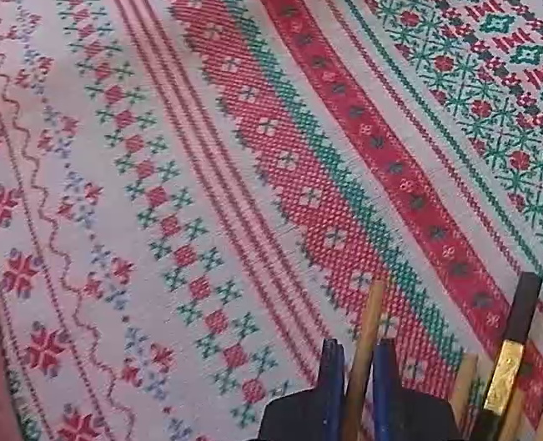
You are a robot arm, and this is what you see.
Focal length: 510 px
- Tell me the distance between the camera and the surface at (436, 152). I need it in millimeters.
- 153 millimeters
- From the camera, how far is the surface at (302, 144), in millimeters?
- 161 millimeters
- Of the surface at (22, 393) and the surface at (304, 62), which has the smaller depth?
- The surface at (22, 393)
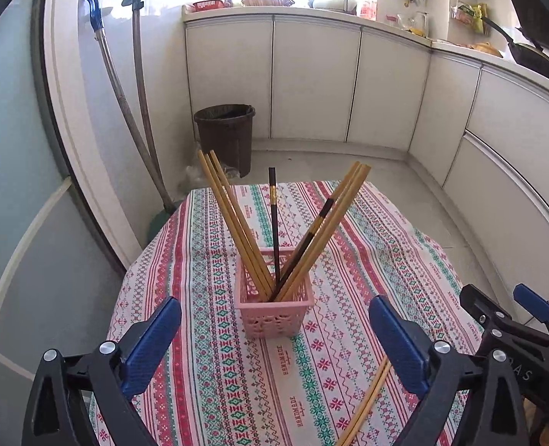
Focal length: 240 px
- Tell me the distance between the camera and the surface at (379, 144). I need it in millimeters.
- 1178 millimeters
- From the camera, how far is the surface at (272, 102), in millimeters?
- 1031 millimeters
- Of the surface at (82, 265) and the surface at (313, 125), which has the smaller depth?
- The surface at (82, 265)
